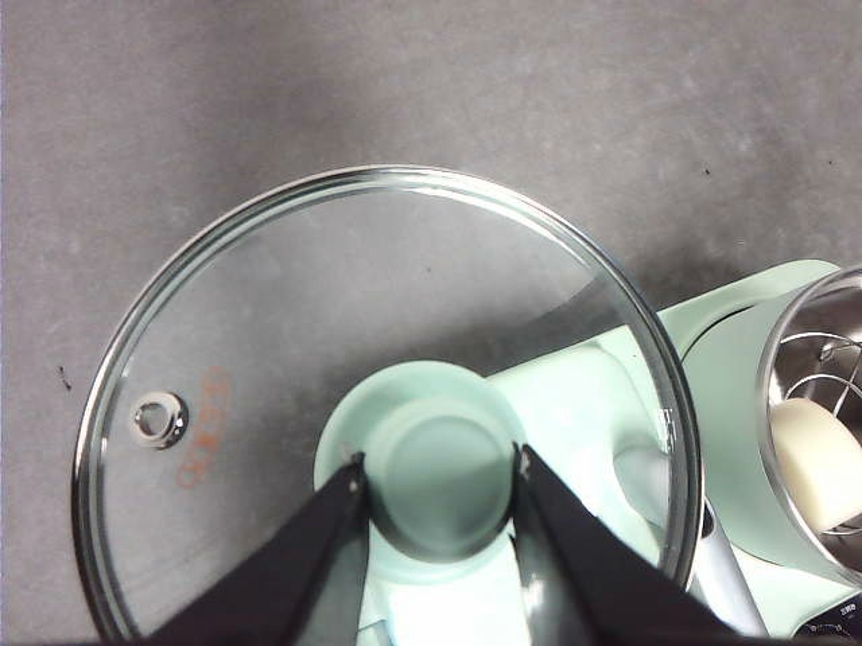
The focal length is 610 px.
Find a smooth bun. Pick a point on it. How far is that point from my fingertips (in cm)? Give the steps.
Where the fingertips would meet: pixel (446, 470), depth ~ 12.3 cm
Smooth bun: pixel (818, 462), depth ~ 28.7 cm
Ahead = object depth - fingertip depth = 28.7 - 12.3 = 16.4 cm
Right of the fingertips ~ 17.5 cm
Down from the fingertips ~ 3.5 cm
Distance = sqrt(ahead**2 + right**2 + down**2) = sqrt(16.4**2 + 17.5**2 + 3.5**2) = 24.2 cm
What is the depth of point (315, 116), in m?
0.425
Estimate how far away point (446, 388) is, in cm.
11.8
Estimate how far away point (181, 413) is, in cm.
16.3
